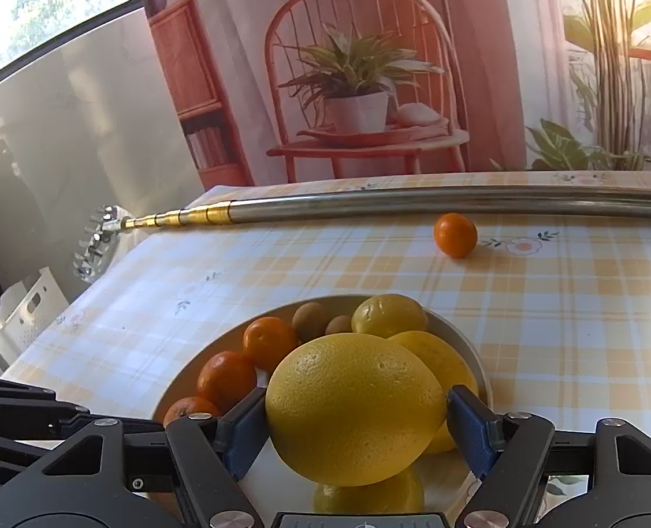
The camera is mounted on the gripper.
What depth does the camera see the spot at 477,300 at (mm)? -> roughly 300 millimetres
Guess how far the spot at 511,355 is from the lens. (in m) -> roughly 0.245 metres
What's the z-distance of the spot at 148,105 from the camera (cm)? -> roughly 123.2 centimetres
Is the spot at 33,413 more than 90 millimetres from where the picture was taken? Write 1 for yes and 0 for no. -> 1
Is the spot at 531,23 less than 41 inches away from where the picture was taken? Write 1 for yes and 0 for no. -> 1
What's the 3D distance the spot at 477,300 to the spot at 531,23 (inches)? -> roughly 22.8 inches
